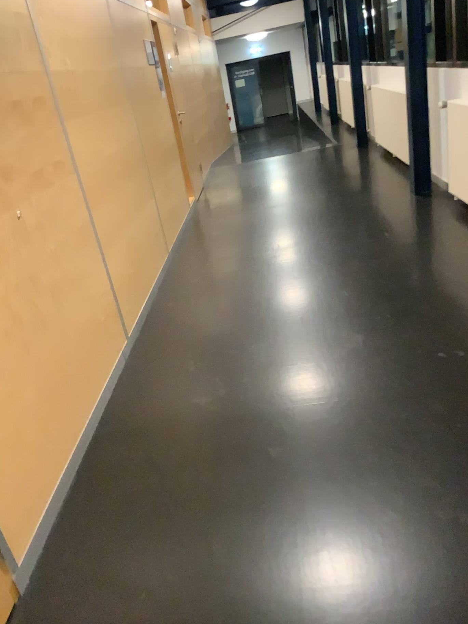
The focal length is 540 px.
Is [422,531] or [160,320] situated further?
[160,320]

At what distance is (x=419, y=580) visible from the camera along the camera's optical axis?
154 centimetres

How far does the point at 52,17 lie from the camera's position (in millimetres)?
2744

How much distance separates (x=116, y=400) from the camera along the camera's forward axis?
8.96ft

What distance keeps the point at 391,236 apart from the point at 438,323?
1504mm

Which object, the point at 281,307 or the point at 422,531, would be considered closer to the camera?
the point at 422,531

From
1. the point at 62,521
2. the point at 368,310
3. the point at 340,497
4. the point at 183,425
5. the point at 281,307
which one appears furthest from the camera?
the point at 281,307

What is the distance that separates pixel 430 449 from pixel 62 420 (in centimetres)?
143

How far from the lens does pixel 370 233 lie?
14.1 feet

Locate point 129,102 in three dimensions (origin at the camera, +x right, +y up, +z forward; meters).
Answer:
(-0.80, 1.60, 4.14)

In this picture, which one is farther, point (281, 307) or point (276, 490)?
point (281, 307)

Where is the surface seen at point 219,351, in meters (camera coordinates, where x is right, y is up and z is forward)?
(-0.08, -0.22, 3.00)

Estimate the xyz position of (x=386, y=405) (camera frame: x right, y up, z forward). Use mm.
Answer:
(639, -392, 2290)

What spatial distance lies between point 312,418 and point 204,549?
0.75 m

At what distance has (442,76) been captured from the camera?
4.44 meters

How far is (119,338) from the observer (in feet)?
10.2

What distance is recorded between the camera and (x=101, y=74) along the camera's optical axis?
136 inches

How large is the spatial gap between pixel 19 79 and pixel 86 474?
169 centimetres

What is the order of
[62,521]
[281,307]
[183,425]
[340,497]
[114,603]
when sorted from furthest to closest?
[281,307], [183,425], [62,521], [340,497], [114,603]

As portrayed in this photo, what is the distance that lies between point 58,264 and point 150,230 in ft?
6.05

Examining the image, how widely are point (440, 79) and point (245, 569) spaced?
424 cm

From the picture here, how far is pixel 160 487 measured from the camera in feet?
6.86

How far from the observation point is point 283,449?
216 centimetres
